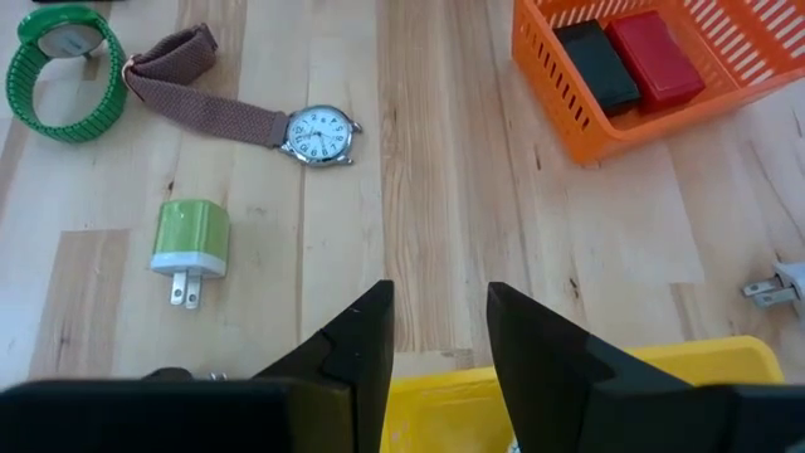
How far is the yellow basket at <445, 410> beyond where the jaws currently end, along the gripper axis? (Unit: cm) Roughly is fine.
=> 6 cm
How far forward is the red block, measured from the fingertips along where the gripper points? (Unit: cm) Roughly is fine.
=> 17 cm
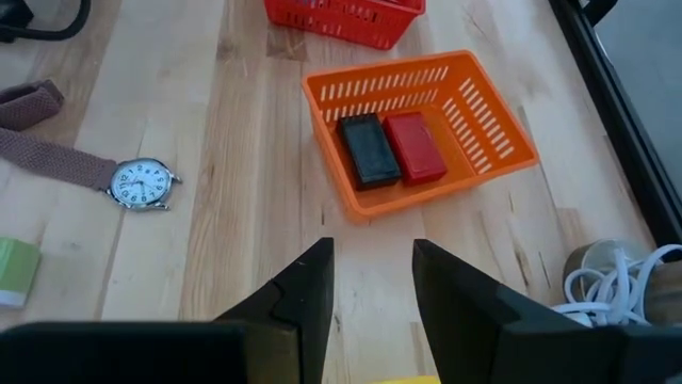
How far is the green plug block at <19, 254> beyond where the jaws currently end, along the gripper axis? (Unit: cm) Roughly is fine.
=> 8 cm
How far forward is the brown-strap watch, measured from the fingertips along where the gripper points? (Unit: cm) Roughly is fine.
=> 13 cm
